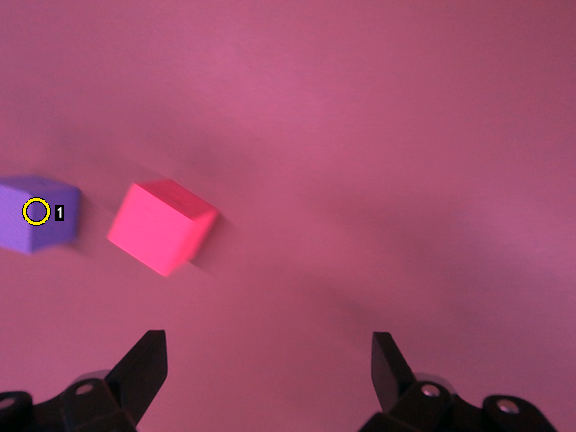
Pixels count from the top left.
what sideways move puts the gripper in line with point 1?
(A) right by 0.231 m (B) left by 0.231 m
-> B
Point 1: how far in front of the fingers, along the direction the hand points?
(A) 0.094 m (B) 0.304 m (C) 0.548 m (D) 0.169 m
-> D
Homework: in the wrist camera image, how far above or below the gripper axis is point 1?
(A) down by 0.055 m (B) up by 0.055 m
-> B
